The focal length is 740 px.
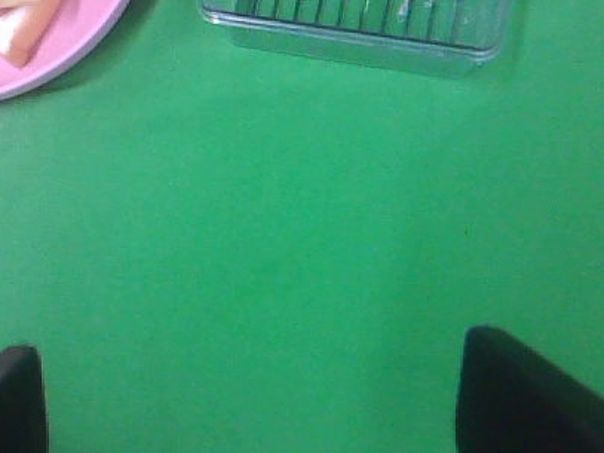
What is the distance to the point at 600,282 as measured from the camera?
34.9 centimetres

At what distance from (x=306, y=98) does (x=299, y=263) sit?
0.082m

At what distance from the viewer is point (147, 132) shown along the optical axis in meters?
0.369

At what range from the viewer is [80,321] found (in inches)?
14.08

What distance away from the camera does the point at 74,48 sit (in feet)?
1.130

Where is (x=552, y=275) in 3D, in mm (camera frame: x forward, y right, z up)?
(351, 113, -22)

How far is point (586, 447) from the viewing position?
0.284 feet

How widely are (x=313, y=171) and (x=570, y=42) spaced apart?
5.36 inches

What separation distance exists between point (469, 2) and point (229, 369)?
0.695ft

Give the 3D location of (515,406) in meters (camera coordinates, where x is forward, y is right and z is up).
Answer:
(0.102, 0.028, -0.024)

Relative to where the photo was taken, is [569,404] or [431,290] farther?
[431,290]

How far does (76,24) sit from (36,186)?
0.280 ft

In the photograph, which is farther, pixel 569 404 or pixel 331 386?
pixel 331 386

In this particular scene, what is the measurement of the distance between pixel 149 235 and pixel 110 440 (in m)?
0.098

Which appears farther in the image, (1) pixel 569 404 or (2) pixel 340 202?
(2) pixel 340 202

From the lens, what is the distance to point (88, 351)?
35.5cm

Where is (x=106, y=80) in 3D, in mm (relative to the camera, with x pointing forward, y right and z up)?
(373, -101, 75)

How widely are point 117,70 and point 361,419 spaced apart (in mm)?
209

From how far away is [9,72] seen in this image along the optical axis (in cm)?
36.7

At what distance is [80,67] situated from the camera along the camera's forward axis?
37.5 cm

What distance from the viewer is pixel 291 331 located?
1.157 feet
